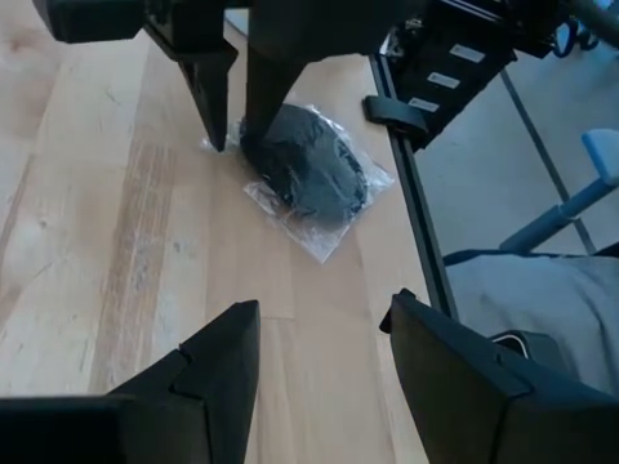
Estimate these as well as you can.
Report the depth value at the point at (74, 223). (Unit: millimeters) 195
What's the depth to the point at (461, 279)? (Unit: millimeters) 598
From the camera, how far is the point at (413, 344)? (Unit: millimeters) 91
Estimate the distance that separates the point at (528, 177) and the point at (74, 223). (Unit: millimeters) 2134
Distance from the point at (222, 106) to the point at (461, 279)? (Unit: millimeters) 477
How far would I have to move to get from the point at (117, 239) to the point at (0, 343) in a straight line? (Unit: millimeters) 66
